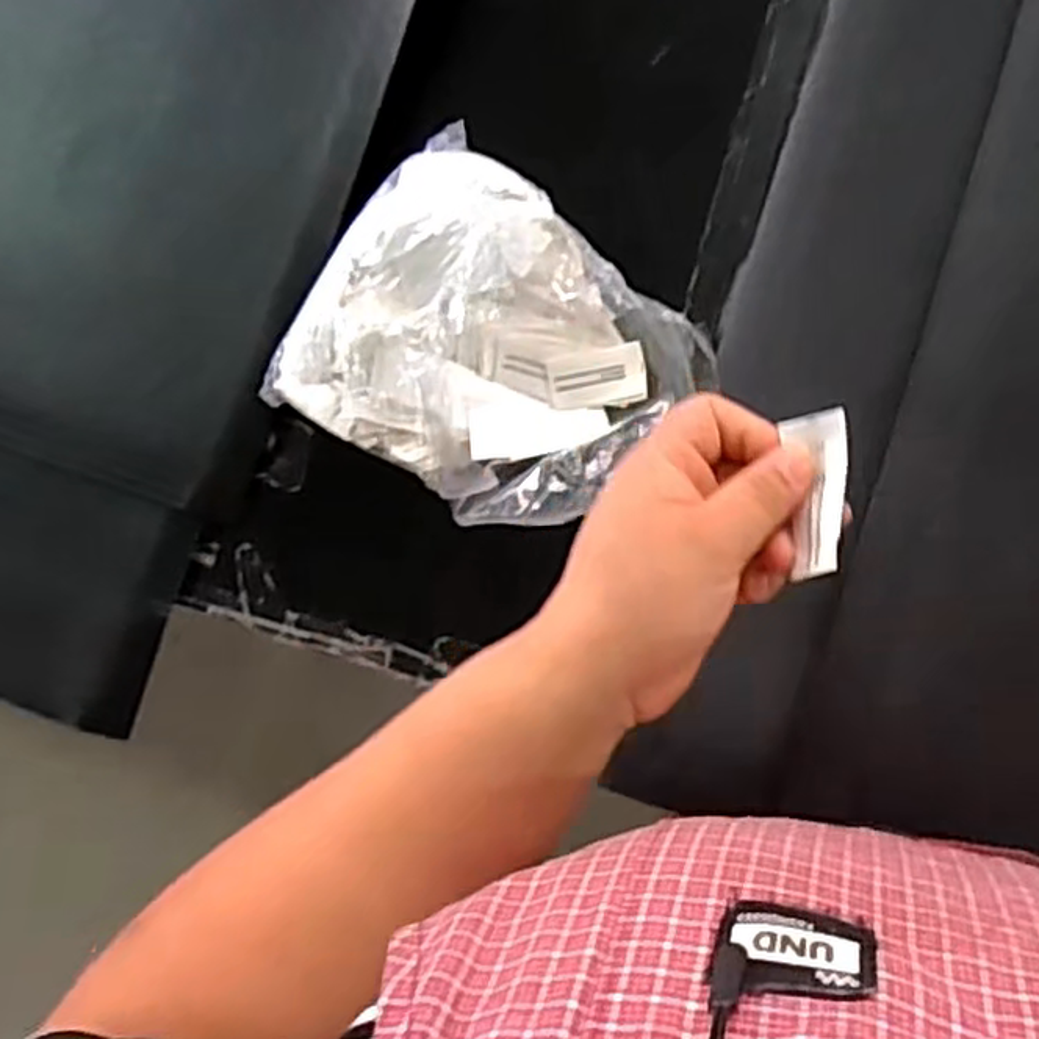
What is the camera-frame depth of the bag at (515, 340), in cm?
47.7
